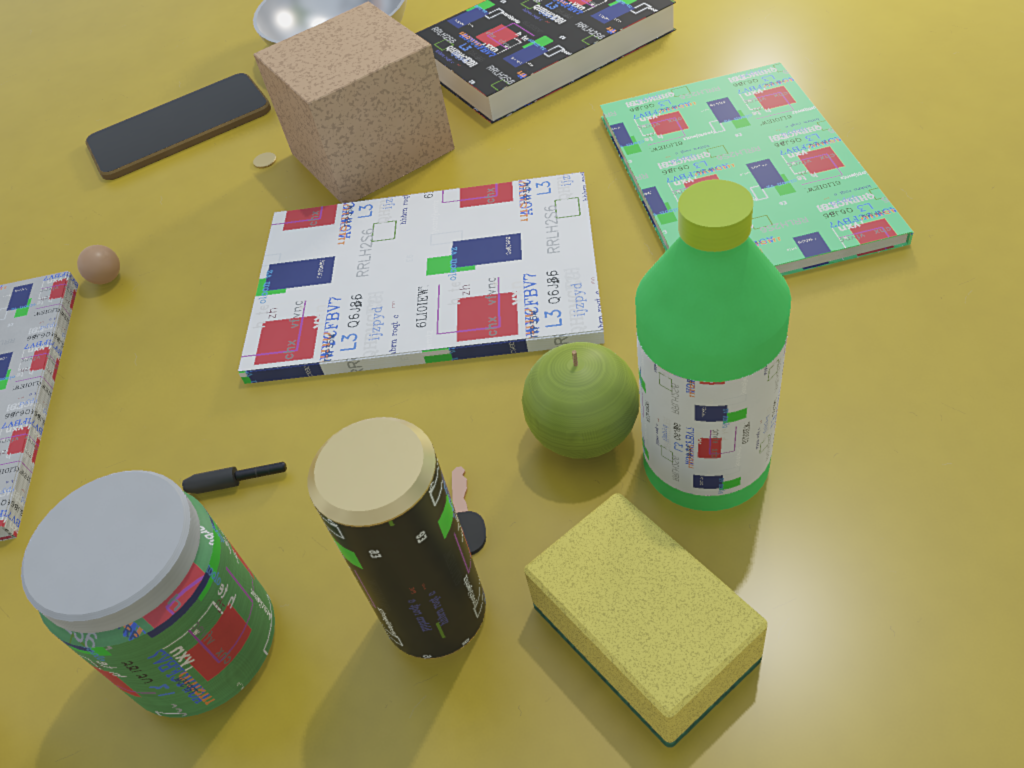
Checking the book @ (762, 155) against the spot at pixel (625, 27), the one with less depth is the book @ (762, 155).
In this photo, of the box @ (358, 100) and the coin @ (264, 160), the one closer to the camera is the box.
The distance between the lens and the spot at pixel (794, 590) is 44.6 centimeters.
